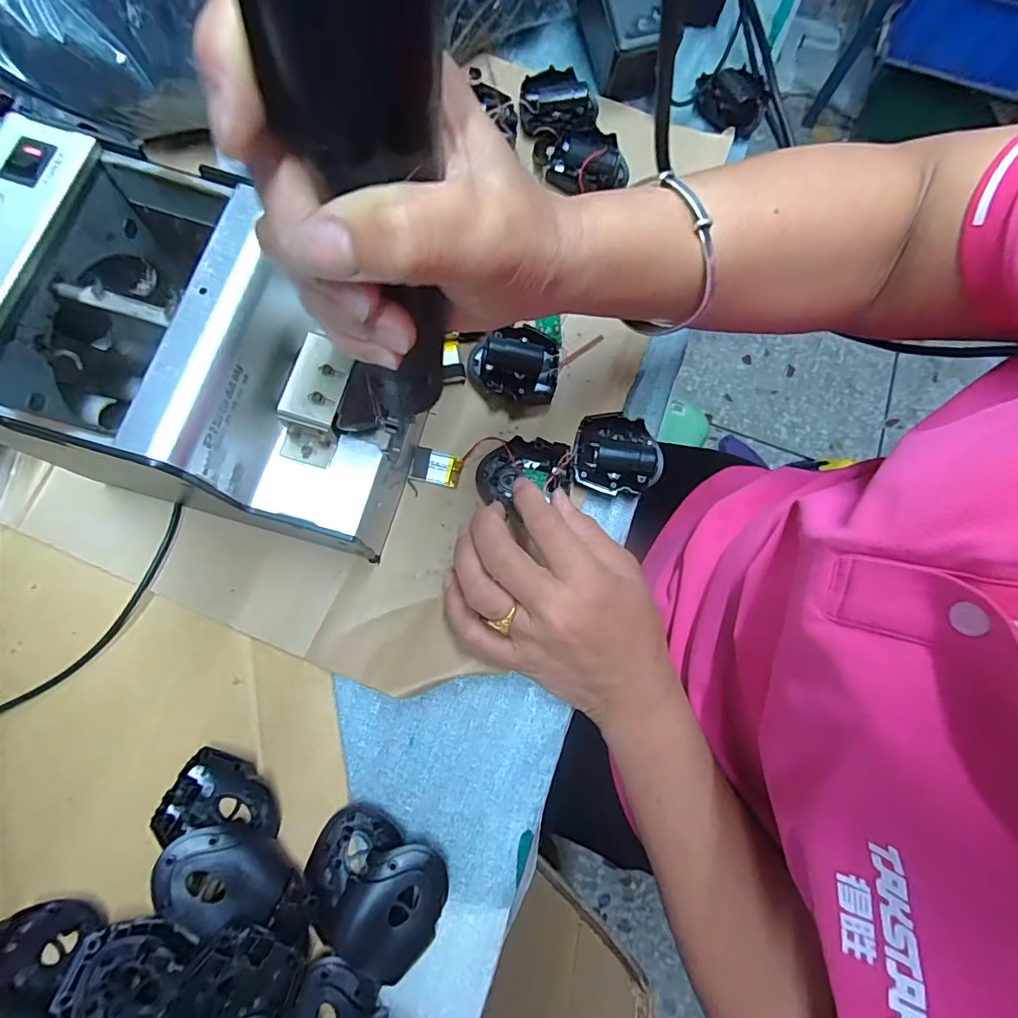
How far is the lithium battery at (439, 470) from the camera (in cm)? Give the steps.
Edges: (411, 461), (460, 474)
Actual size ≈ 3.3 cm
Size in the image = √((460 − 411)² + (474 − 461)²) = 51 px
Focal length ≈ 520 px
Distance = focal length × actual size / size in the image = 520 × 3.3 / 51 = 33.6 cm
